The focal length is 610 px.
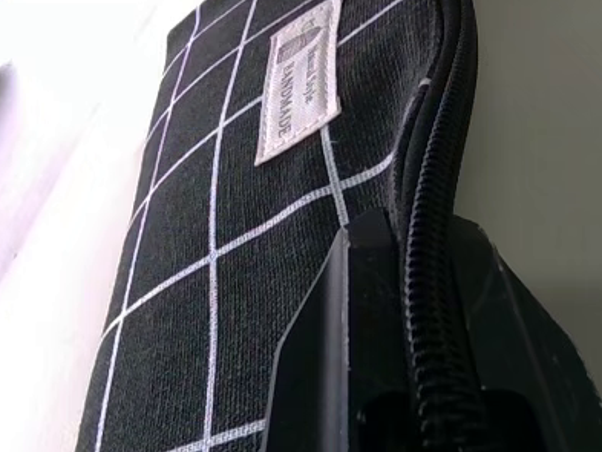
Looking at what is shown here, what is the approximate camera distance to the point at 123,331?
5.84 inches

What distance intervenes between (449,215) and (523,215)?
0.100 ft

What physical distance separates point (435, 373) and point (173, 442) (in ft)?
0.236

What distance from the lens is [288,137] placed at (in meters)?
0.138

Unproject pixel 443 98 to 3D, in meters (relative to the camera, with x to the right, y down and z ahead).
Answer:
(0.025, -0.022, 0.103)

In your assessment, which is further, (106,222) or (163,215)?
(106,222)

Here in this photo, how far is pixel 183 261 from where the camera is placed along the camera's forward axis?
0.472ft

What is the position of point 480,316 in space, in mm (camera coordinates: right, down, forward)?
(20, 10, 68)

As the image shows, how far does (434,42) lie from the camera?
118mm

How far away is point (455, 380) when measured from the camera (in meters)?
0.062

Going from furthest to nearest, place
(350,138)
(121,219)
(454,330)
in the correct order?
(121,219) > (350,138) > (454,330)

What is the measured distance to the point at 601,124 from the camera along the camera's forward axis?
0.347ft

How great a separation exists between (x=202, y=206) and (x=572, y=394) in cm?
10.5

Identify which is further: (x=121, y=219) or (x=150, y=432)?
(x=121, y=219)

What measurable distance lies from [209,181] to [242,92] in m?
0.029

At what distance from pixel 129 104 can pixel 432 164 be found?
6.82 inches

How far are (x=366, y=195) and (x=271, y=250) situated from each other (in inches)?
0.99

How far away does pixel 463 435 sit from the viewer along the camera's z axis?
6.0 centimetres

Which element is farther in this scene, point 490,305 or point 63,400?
point 63,400

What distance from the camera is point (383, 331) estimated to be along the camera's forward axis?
6.7 centimetres

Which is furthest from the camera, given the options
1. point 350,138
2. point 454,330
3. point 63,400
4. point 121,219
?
point 121,219

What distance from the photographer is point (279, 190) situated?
0.131 meters

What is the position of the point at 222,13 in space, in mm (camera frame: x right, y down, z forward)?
(-27, -74, 209)
